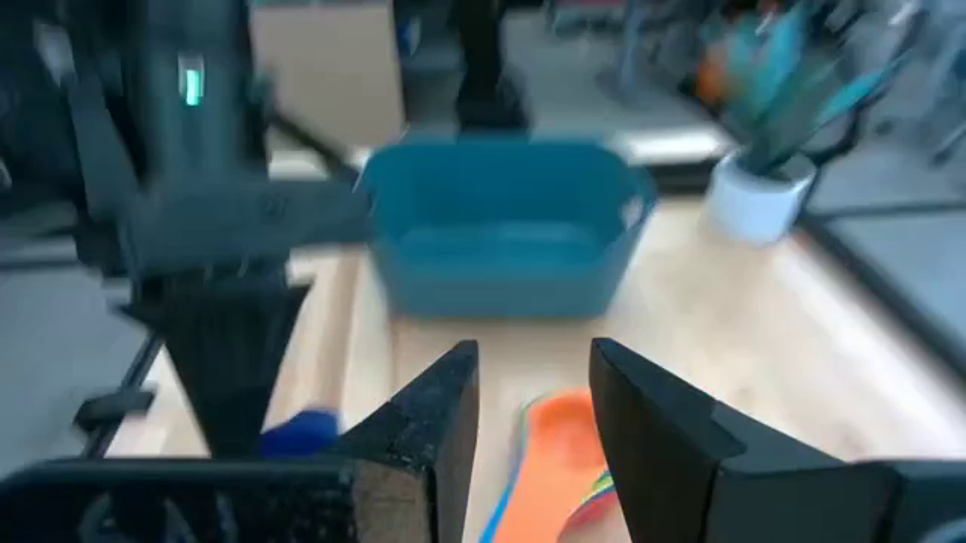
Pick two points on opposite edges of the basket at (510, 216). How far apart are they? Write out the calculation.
Actual span ≈ 18.3 cm
Edge pixels: (509, 141), (509, 315)
Span in the image = 315 − 141 = 174 px
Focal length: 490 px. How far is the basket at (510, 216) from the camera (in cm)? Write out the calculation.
Depth = focal length × actual span ÷ span in the image = 490 × 18.3 ÷ 174 = 51.5 cm
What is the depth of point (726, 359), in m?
0.443
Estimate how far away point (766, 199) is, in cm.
53.2
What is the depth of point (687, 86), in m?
2.814
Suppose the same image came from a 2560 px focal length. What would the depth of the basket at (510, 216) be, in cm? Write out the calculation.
Depth = focal length × actual span ÷ span in the image = 2560 × 18.3 ÷ 174 = 269.2 cm
